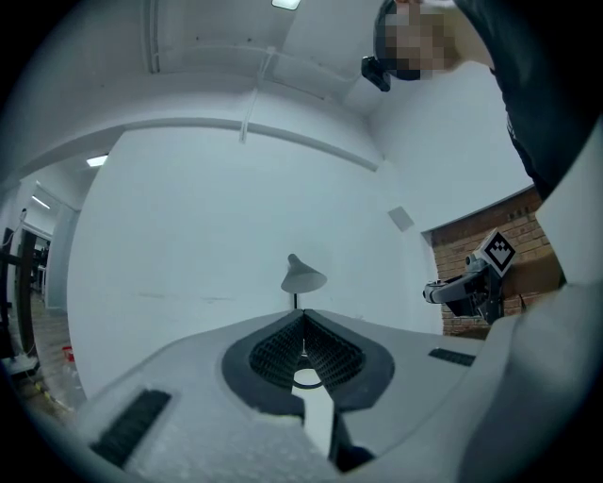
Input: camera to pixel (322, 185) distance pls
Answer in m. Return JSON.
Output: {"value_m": 0.949}
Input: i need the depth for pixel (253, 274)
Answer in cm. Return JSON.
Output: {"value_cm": 61.8}
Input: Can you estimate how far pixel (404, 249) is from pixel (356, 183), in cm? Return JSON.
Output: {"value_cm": 71.7}
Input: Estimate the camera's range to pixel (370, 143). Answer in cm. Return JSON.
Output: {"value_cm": 135.8}
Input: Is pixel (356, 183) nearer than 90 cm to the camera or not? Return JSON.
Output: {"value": false}
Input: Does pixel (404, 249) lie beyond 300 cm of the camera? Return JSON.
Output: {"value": false}
